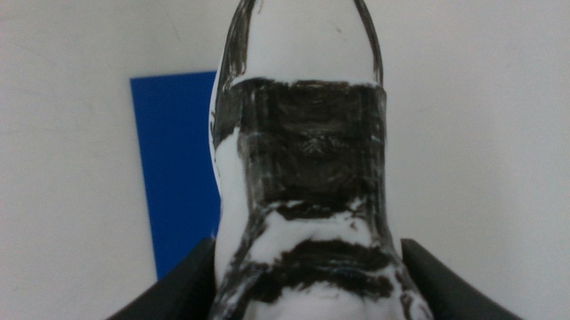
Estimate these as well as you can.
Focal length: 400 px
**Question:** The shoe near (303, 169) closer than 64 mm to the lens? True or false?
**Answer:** false

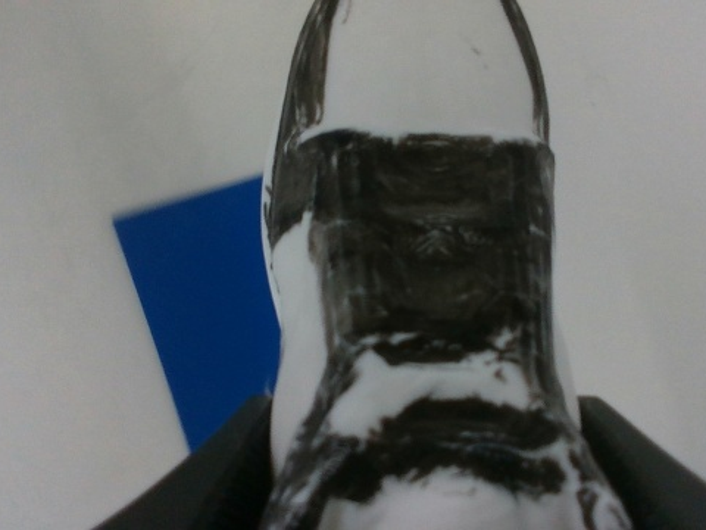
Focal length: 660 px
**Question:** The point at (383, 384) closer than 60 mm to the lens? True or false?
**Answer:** false

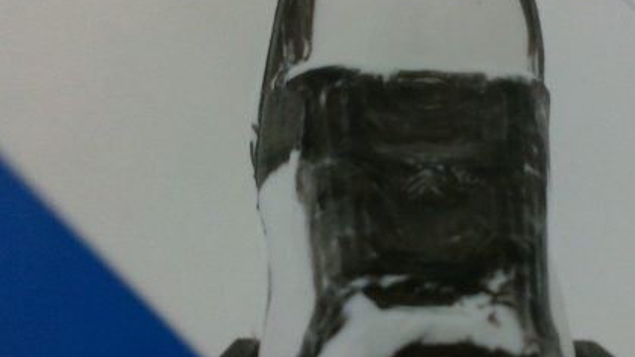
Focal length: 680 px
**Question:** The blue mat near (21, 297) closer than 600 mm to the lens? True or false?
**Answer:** true

